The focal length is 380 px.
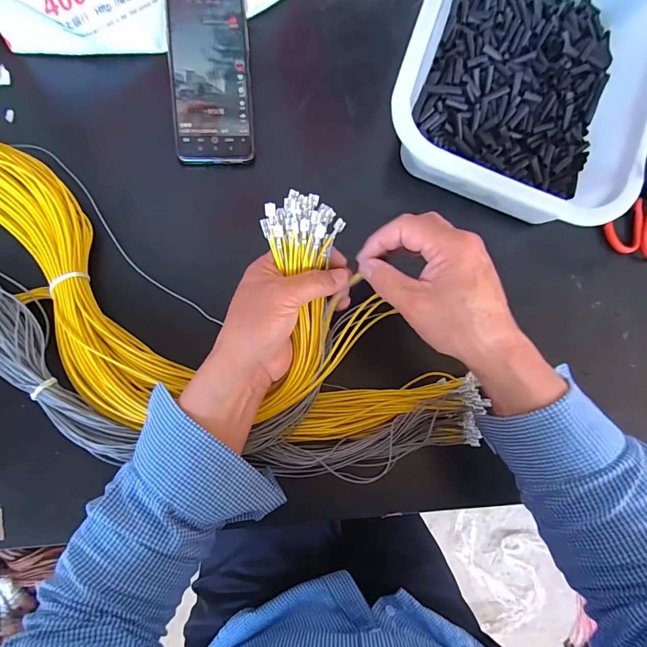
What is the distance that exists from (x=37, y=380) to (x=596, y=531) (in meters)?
0.455

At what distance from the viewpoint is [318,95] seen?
43.3 cm

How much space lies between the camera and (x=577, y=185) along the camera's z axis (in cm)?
43.5

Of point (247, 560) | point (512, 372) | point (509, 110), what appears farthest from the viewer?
point (509, 110)

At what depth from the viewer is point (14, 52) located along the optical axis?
0.392 meters

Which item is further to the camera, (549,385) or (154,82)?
(154,82)

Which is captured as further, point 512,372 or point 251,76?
point 251,76

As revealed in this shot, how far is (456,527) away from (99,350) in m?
1.006

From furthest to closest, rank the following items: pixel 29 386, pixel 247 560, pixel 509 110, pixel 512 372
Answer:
pixel 509 110
pixel 247 560
pixel 29 386
pixel 512 372

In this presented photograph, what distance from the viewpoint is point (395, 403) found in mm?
373

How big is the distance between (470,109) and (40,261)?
0.455 meters

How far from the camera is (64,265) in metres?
0.341

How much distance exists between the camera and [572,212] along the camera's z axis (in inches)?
14.67

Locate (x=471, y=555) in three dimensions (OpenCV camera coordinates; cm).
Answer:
(39.2, 62.4, 97.4)

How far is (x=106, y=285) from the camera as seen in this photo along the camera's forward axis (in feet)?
1.191

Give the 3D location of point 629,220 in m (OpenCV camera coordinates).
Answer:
(0.343, -0.111, 0.464)

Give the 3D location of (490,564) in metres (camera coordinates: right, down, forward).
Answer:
(0.449, 0.656, 0.986)

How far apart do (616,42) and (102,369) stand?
63.8 centimetres

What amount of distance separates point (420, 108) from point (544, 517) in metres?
0.405

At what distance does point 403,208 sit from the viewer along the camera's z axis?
0.457 metres

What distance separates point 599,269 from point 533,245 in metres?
0.080

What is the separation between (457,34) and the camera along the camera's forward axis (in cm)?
44.4

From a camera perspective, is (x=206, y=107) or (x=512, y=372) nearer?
(x=512, y=372)
